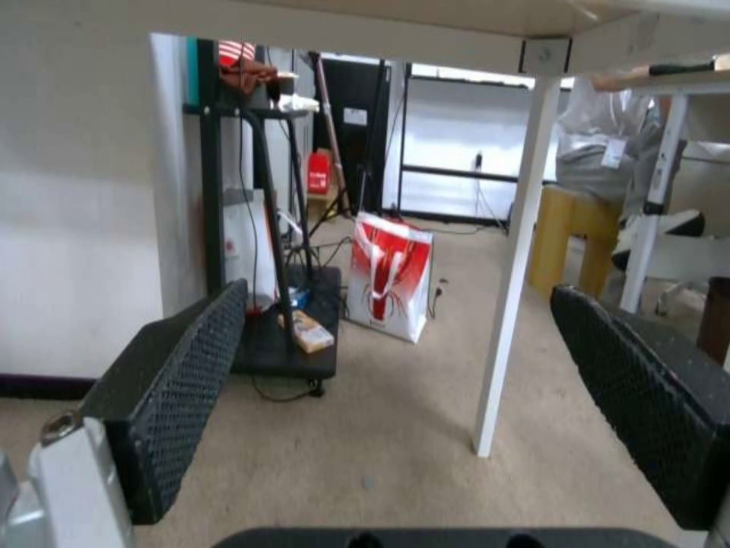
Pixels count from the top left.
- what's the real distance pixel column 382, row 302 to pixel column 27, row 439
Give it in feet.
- about 3.2 feet
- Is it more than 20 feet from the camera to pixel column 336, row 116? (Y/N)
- N
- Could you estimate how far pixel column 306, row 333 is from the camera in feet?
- about 3.6 feet
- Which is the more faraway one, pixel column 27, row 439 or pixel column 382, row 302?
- pixel column 382, row 302
